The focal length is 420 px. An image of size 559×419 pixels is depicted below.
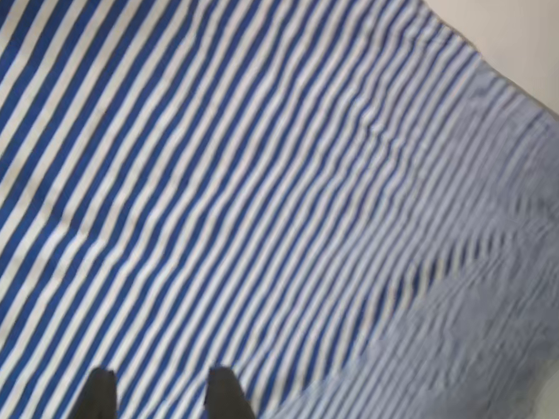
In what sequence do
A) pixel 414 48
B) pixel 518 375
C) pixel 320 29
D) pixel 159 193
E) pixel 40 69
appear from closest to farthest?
pixel 40 69 < pixel 159 193 < pixel 320 29 < pixel 414 48 < pixel 518 375

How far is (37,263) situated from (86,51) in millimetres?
91

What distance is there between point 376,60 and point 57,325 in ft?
0.692

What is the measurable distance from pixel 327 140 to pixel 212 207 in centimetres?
7.4

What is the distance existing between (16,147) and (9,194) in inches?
0.77

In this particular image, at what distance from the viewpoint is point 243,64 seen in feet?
0.668

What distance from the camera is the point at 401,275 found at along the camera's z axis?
0.998 ft

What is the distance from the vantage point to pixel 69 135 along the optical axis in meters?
0.166

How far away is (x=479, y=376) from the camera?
0.377m

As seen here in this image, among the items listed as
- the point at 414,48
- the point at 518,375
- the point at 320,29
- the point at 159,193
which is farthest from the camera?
the point at 518,375

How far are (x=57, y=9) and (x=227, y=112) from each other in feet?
0.299

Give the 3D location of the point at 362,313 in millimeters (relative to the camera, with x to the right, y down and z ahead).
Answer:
(46, 58, 294)

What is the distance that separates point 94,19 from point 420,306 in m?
0.265

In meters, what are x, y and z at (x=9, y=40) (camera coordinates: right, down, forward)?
(-0.106, -0.063, 0.142)

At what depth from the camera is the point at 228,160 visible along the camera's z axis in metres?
0.213

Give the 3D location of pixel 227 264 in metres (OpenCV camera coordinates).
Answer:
(-0.029, 0.027, 0.230)

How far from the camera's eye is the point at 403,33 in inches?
9.98

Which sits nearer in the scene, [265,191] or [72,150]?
[72,150]

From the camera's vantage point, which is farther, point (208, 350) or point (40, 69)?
point (208, 350)

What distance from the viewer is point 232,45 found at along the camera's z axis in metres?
0.198

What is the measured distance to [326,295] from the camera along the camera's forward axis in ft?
0.903

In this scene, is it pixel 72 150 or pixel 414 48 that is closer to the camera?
pixel 72 150

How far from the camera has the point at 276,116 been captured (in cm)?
22.2
